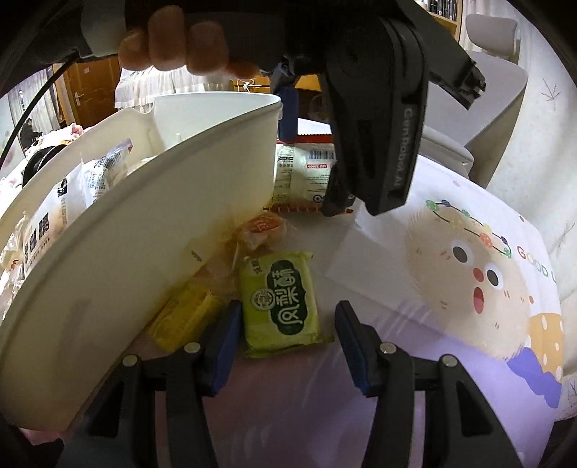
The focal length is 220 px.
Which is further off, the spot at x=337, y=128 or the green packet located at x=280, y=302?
green packet located at x=280, y=302
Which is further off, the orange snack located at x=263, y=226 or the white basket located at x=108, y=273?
orange snack
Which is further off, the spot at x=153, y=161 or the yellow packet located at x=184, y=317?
yellow packet located at x=184, y=317
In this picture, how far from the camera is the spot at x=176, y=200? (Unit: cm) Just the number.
9
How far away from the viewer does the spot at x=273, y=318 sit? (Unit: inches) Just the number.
4
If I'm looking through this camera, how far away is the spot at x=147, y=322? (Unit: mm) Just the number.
110
